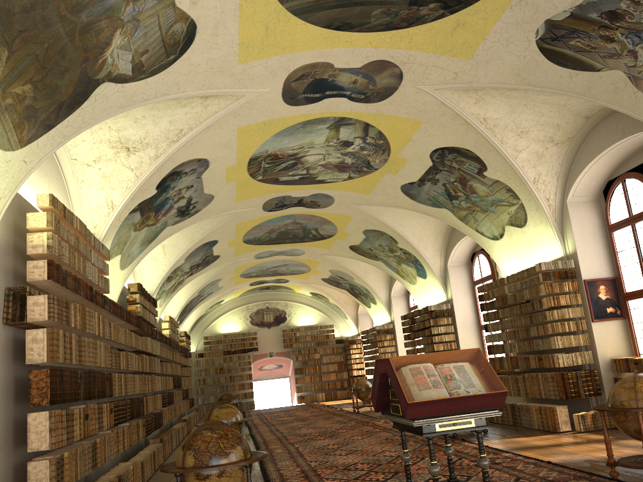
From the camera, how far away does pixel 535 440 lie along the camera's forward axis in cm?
1183

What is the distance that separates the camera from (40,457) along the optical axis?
760cm

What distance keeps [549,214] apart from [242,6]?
29.7 ft

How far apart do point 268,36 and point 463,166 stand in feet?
22.7

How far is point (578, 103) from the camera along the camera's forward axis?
11751 mm

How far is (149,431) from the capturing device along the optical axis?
15252 millimetres

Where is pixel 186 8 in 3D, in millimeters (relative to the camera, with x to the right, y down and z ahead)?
(-1854, -3179, 7835)

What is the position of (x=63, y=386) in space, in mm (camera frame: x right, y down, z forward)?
(-3636, 2051, 7947)

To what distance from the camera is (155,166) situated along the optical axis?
11748 mm

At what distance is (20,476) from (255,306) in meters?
29.8

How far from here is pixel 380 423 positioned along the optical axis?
1833cm

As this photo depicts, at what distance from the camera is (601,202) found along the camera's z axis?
1387 centimetres

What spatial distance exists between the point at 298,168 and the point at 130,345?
6447 mm

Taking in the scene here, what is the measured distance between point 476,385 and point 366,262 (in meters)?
18.8

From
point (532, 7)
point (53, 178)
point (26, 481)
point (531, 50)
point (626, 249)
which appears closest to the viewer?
point (26, 481)

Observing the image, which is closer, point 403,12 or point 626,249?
point 403,12

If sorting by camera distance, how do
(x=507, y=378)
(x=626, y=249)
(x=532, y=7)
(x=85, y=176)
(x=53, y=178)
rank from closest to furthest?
(x=532, y=7), (x=53, y=178), (x=85, y=176), (x=626, y=249), (x=507, y=378)

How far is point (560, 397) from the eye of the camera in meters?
12.8

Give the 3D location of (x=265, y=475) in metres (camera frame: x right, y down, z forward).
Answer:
(-1.09, 4.56, 10.92)

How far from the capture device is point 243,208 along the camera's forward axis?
1831 centimetres

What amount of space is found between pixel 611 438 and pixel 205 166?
10426 mm

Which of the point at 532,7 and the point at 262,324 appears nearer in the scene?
the point at 532,7

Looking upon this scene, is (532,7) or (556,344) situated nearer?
(532,7)
